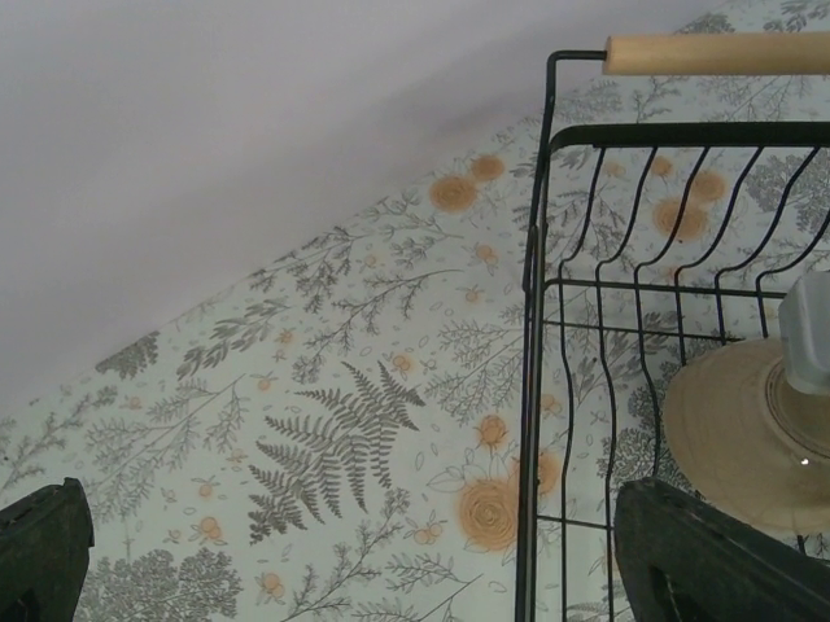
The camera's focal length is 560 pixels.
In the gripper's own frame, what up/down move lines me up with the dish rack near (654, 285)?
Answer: 9.1 cm down
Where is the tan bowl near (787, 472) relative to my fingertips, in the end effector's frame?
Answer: 22.8 cm right / 12.6 cm down / 15.6 cm forward
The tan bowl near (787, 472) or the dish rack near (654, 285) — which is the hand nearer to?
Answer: the tan bowl
